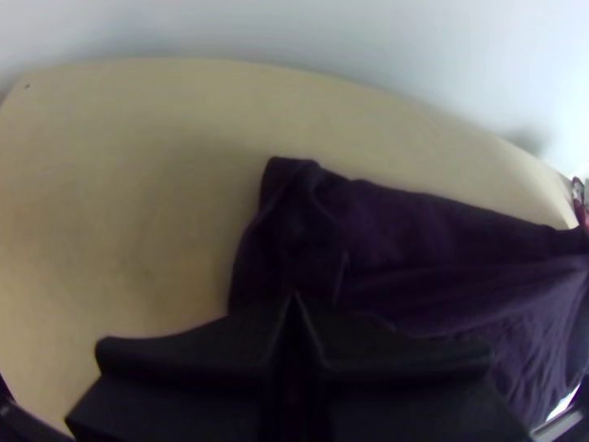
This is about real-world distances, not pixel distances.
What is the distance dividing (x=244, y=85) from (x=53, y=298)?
210 mm

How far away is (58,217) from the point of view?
126 mm

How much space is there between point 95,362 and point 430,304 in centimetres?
20.1

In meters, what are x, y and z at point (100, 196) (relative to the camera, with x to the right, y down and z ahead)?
(-0.117, -0.016, 0.141)

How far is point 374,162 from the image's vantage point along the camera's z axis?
21.8cm

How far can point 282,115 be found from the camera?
0.695ft

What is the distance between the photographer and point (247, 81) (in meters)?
0.22

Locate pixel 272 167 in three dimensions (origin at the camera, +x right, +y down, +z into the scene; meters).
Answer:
(-0.014, -0.034, 0.176)

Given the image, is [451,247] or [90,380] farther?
[451,247]

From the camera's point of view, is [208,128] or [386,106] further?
[386,106]

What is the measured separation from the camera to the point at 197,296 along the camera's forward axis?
135 millimetres

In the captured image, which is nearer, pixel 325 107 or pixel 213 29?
pixel 325 107

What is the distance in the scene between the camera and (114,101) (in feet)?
0.57

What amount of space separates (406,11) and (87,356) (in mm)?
468

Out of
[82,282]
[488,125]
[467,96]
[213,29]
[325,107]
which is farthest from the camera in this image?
[488,125]

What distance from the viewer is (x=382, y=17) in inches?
11.44

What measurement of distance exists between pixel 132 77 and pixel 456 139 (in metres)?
0.35

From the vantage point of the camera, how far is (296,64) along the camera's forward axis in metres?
0.35

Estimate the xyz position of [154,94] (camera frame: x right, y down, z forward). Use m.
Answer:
(-0.110, -0.100, 0.187)

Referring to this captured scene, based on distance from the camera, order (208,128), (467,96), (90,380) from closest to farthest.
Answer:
(90,380), (208,128), (467,96)

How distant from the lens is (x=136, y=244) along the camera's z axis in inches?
5.37

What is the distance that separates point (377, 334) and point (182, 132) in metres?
0.18

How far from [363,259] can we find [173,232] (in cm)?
11.1
